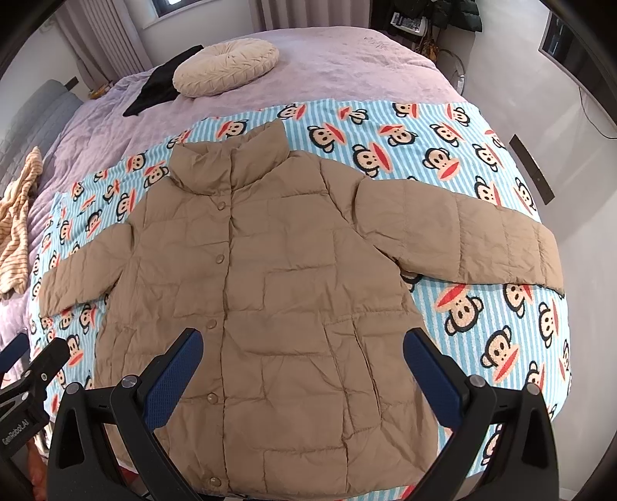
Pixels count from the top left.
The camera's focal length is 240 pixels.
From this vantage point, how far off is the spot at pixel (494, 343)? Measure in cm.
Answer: Approx. 25.8 cm
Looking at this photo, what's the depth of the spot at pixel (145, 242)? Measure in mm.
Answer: Approx. 375 mm
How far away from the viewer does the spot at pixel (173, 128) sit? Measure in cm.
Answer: Approx. 52.4 cm
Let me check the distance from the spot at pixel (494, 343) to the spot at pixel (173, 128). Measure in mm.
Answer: Approx. 874 mm
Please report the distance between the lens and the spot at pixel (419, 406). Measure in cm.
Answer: Approx. 23.3 cm
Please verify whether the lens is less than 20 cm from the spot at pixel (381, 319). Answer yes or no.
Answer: No
